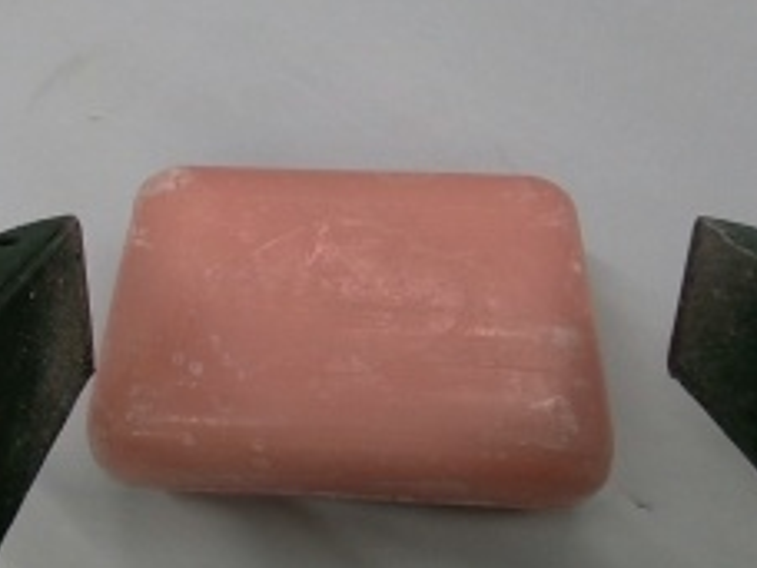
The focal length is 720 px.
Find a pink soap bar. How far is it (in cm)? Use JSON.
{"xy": [353, 353], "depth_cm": 10.6}
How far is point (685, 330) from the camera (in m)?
0.094
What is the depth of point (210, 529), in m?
0.121
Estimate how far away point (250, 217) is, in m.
0.119
